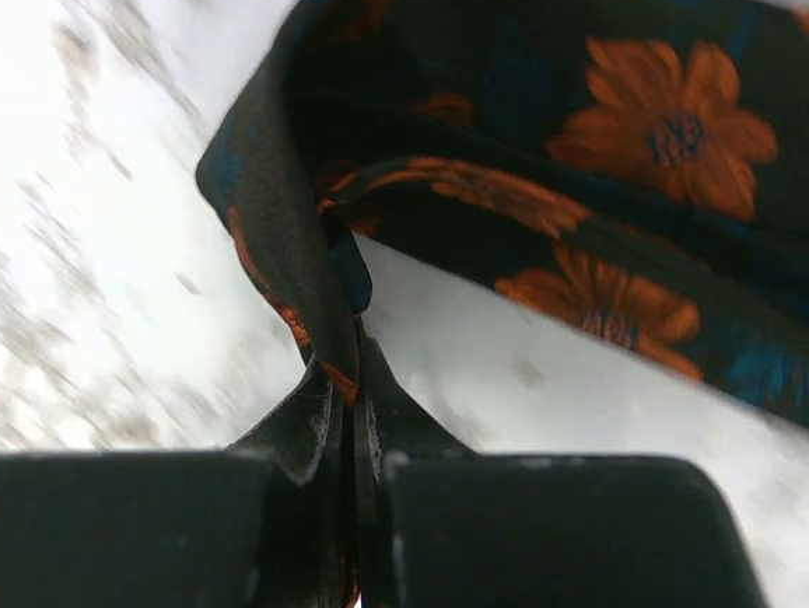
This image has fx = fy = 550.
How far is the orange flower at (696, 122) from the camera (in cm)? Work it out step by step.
Physical span ≈ 3.4 cm
Opposite edges: (590, 89), (776, 147)
Span in pixels = sqrt((776 - 590)^2 + (147 - 89)^2) = 195 px
Depth = focal length * physical span / span in pixels = 550 * 3.4 / 195 = 9.6 cm
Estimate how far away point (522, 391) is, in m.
0.143
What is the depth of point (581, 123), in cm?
10.4
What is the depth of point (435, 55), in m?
0.106
